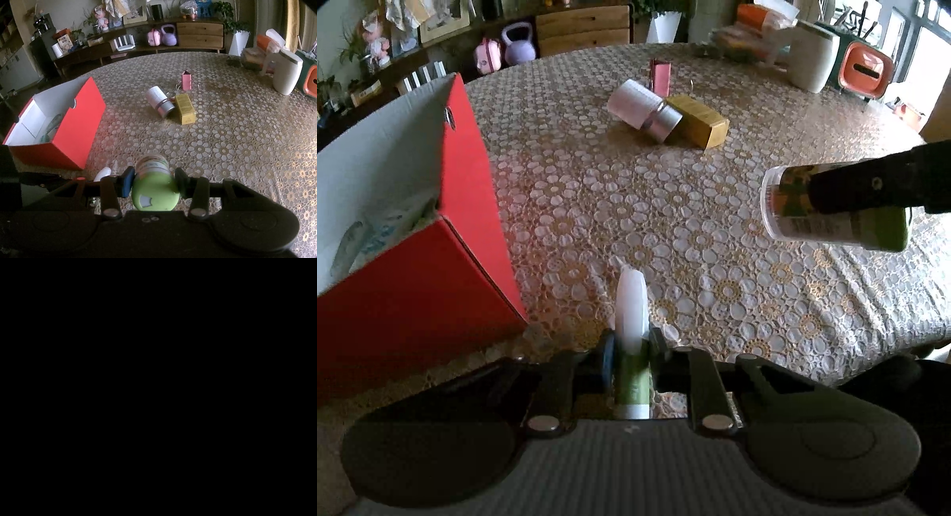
the red box at (436, 253)–the slim white-and-green tube at (631, 313) distance	8.9 cm
the red box at (436, 253) z distance from camera	9.7 cm
distance from camera to the surface at (466, 145)	17.1 cm
the slim white-and-green tube at (631, 313) vs the surface at (671, 231) closest	the slim white-and-green tube at (631, 313)
the surface at (737, 316) distance to camera	18.7 cm
closer to viewer the surface at (461, 157) vs the surface at (558, 78)	the surface at (461, 157)
the surface at (503, 141) z-depth	30.3 cm
